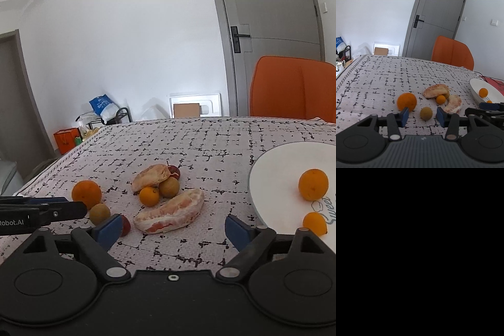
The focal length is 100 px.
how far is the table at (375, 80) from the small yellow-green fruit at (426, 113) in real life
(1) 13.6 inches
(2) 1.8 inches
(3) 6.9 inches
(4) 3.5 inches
(3)
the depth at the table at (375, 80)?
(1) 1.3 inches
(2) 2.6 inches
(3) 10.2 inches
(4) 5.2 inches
(3)
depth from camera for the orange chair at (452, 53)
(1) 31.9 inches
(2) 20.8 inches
(1)
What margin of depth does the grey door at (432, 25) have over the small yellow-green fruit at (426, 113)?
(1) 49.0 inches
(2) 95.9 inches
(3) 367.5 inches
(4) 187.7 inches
(1)
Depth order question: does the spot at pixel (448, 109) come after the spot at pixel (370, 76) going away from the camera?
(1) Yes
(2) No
(2)
